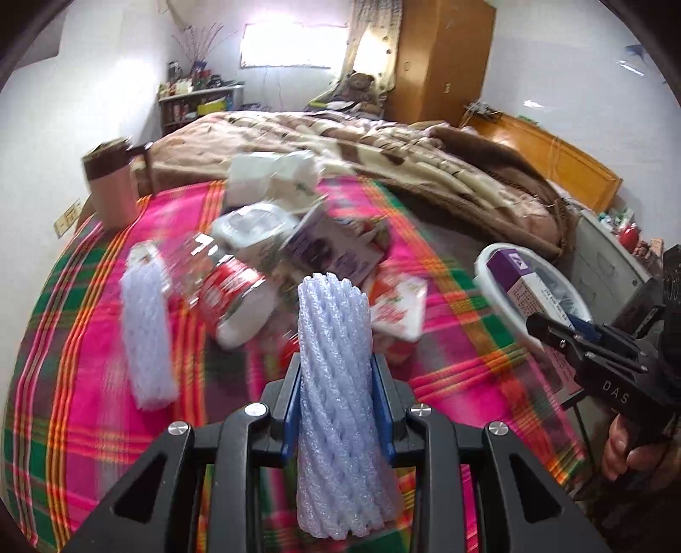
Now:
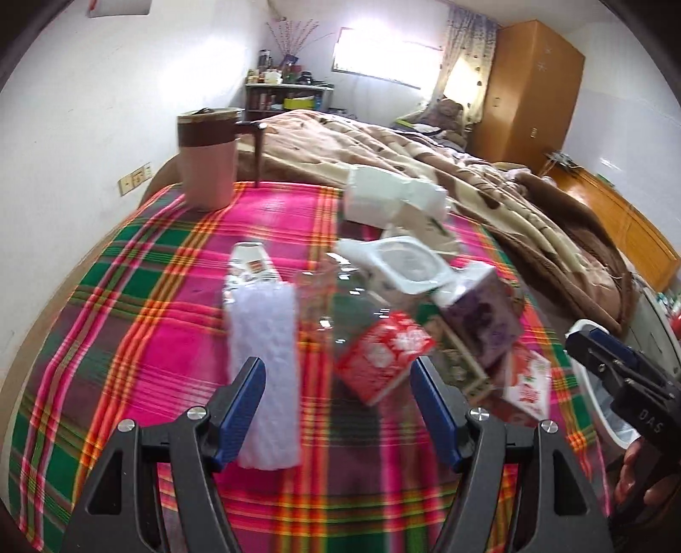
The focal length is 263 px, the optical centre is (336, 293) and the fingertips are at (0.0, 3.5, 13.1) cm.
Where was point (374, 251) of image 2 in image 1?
[225, 222]
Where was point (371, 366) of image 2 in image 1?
[209, 307]
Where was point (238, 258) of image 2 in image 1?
[133, 257]
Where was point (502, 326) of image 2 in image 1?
[347, 255]
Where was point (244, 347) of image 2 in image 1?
[129, 314]
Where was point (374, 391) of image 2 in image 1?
[214, 327]
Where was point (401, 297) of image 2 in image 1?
[246, 253]
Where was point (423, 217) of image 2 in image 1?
[290, 185]
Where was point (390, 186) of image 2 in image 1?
[261, 166]
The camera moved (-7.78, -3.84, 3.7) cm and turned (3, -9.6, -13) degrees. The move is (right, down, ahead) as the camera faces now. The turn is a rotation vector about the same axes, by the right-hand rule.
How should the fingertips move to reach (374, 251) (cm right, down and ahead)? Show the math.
In image 1: (225, 222)
Lens distortion: too large to triangulate
Depth by eye: about 19.9 cm
Right of the camera = (x - centre x) * depth / focal length = (374 - 336) * 19.9 / 263 = 2.9 cm
Down from the camera = (y - centre y) * depth / focal length = (251 - 293) * 19.9 / 263 = -3.2 cm
Offset = (right, down, depth) - fingertips = (2.9, -3.2, 19.9) - (0.0, 3.5, 13.1) = (2.9, -6.7, 6.8) cm
Would the fingertips close on that exact spot? no
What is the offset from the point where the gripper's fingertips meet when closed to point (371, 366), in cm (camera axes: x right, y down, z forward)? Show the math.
In image 1: (209, 307)
Lens distortion: too large to triangulate
Depth by eye: about 13.9 cm
Right of the camera: about 1.9 cm
Down from the camera: about 4.0 cm
Offset = (right, down, depth) - fingertips = (1.9, 4.0, 13.9) - (0.0, 3.5, 13.1) = (1.9, 0.5, 0.8) cm
Would the fingertips close on that exact spot? maybe
